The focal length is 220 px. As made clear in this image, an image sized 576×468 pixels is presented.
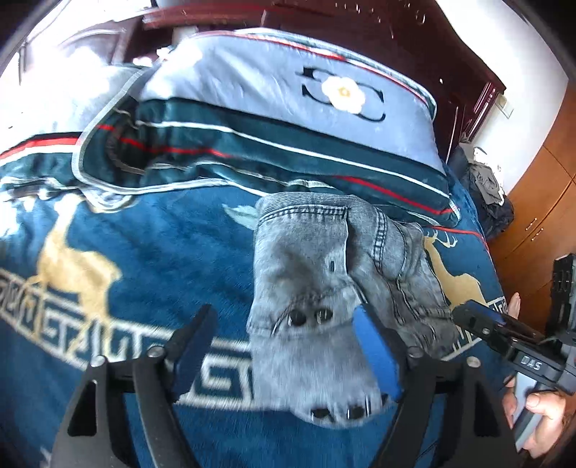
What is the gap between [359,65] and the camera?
1.122ft

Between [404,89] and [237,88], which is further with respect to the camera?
[404,89]

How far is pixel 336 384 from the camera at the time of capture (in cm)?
12.1

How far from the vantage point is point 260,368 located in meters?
0.147

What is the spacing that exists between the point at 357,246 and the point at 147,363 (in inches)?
7.91

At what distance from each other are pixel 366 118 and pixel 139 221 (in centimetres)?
39.9

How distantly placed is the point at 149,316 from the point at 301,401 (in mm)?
152

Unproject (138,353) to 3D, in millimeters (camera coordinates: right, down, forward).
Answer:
(-130, 94, 149)

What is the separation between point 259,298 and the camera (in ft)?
0.547

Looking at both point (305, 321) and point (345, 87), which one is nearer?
point (305, 321)

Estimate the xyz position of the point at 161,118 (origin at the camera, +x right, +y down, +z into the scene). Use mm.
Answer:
(-181, -189, 246)

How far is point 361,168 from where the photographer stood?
0.332m

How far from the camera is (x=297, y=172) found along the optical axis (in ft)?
1.076

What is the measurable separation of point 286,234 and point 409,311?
13.7cm

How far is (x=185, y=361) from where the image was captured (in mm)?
68

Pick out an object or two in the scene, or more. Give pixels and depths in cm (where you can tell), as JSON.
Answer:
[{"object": "dark wooden headboard", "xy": [396, 36]}, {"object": "grey-and-green striped pillow", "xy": [288, 108], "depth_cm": 30.7}, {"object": "blue deer-patterned blanket", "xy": [144, 252], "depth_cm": 20.9}, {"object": "wooden cabinet", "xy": [540, 202]}]

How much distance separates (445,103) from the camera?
17.78 inches

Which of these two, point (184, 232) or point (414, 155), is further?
point (414, 155)
